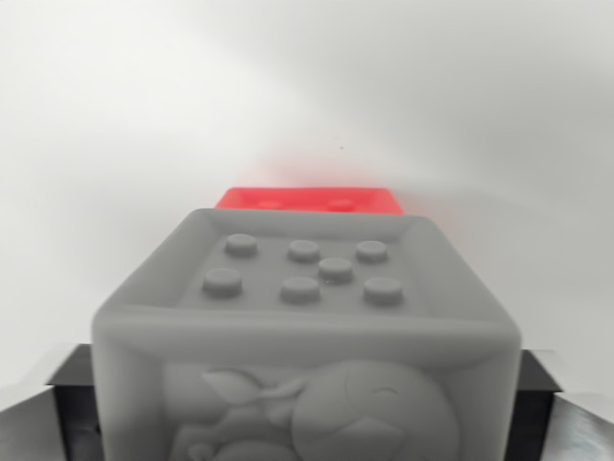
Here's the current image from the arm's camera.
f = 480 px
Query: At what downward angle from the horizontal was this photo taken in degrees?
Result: 74 degrees
